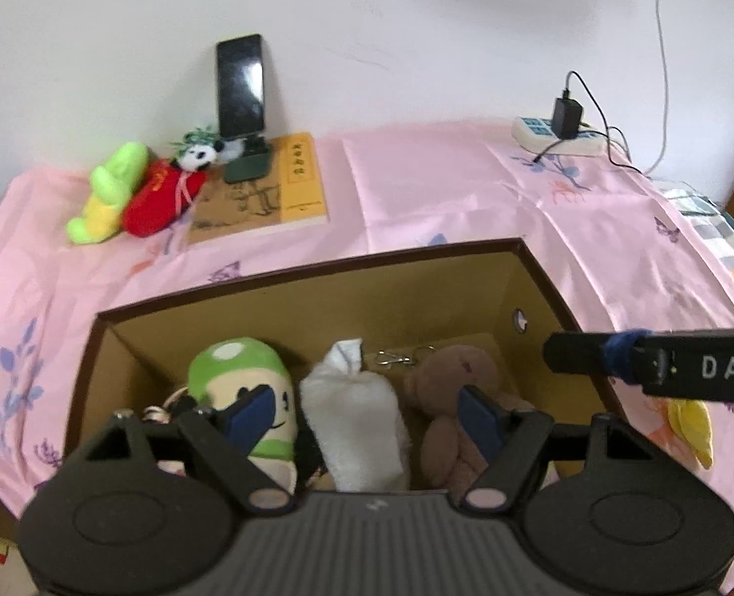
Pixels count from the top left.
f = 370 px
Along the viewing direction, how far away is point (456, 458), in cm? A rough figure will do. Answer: Maybe 22 centimetres.
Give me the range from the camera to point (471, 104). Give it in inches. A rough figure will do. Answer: I'd estimate 23 inches.
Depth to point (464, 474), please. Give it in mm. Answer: About 214 millimetres.
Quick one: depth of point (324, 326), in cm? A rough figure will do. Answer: I'd say 28 centimetres.
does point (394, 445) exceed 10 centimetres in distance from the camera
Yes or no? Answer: yes
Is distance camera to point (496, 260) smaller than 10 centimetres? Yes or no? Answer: no
